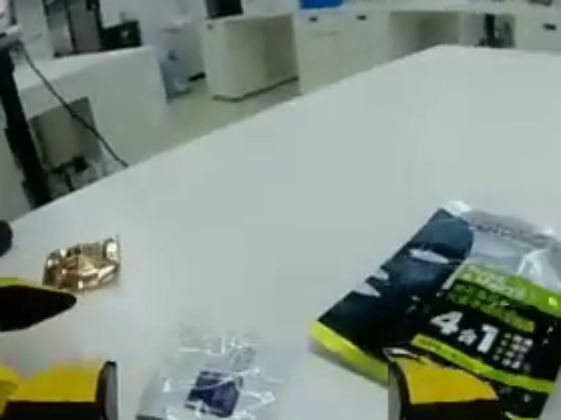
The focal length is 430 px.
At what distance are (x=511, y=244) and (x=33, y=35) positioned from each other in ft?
18.865

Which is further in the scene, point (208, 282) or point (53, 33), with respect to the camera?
point (53, 33)

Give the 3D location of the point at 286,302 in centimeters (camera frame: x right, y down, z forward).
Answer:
(0.4, 5.3, 23.9)

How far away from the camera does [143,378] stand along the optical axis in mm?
197

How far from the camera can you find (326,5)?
278.6cm

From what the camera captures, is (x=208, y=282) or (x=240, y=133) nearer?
(x=208, y=282)

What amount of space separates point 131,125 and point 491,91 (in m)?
1.675

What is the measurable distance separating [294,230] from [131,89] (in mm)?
1761

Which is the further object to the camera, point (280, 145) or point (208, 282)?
point (280, 145)

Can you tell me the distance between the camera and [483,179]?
330 mm

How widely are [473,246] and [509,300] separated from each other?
0.056 meters

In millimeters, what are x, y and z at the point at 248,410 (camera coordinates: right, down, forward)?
(-13, 90, 175)

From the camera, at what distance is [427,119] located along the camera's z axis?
0.473m

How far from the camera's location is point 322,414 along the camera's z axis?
169 millimetres

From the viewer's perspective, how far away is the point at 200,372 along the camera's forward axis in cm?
19.8

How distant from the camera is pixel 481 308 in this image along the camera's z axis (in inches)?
7.84

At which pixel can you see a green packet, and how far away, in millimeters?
(469, 308), 201 millimeters

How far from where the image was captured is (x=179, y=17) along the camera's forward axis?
4.207 meters
